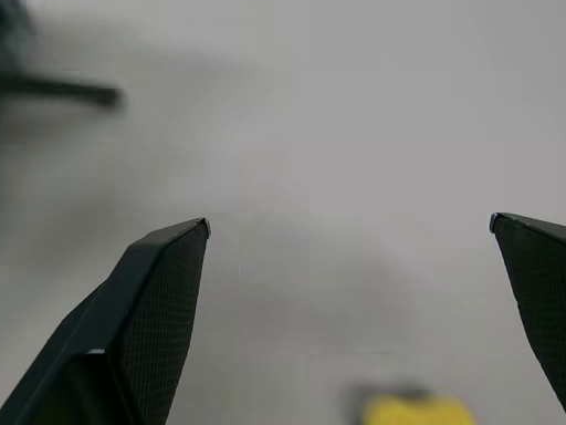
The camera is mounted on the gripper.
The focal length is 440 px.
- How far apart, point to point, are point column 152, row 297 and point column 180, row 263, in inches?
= 0.6
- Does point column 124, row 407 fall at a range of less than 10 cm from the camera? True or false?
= True.
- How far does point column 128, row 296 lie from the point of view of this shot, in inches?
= 2.7
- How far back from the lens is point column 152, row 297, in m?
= 0.071
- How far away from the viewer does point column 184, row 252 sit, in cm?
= 8.7
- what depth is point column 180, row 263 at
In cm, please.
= 8.6
